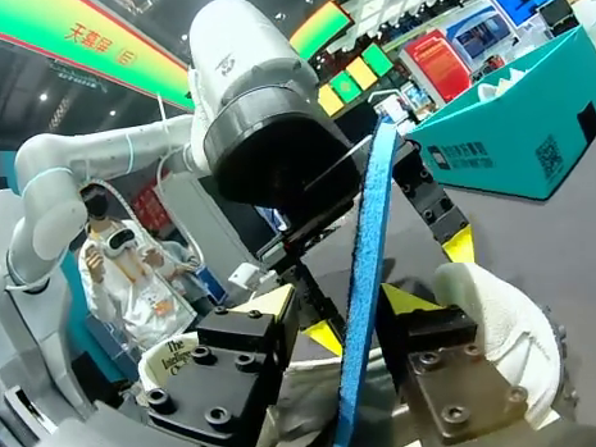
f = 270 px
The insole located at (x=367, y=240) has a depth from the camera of 0.08 m.
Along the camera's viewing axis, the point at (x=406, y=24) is 6.20 m out.
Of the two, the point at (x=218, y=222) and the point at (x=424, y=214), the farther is the point at (x=218, y=222).
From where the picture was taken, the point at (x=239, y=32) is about 0.20 m away.
